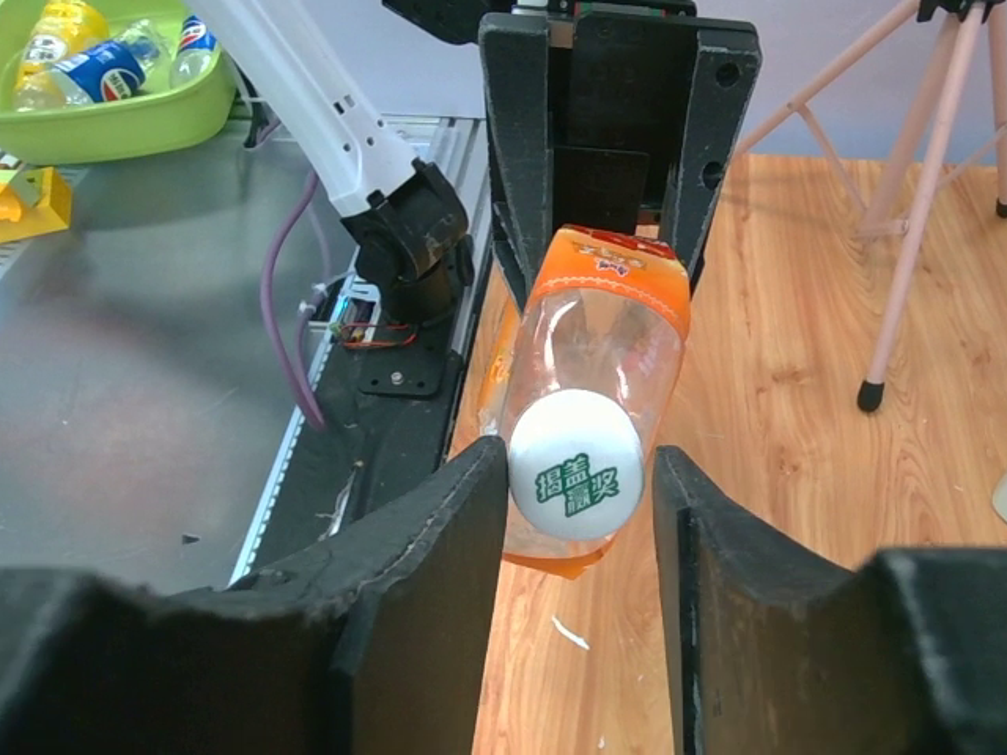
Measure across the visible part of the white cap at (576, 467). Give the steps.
Real size ≈ 3.3 cm
Edges: (572, 389), (580, 539)
Size in the image = sqrt((580 - 572)^2 + (539 - 389)^2) = 150 px
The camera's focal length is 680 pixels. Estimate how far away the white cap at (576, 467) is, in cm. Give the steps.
Distance from the camera = focal length * real size / size in the image = 680 * 3.3 / 150 = 15.0 cm
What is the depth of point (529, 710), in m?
0.43
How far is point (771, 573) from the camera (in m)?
0.08
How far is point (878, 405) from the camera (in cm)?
56.6
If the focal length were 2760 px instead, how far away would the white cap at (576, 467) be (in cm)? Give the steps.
Distance from the camera = focal length * real size / size in the image = 2760 * 3.3 / 150 = 60.7 cm
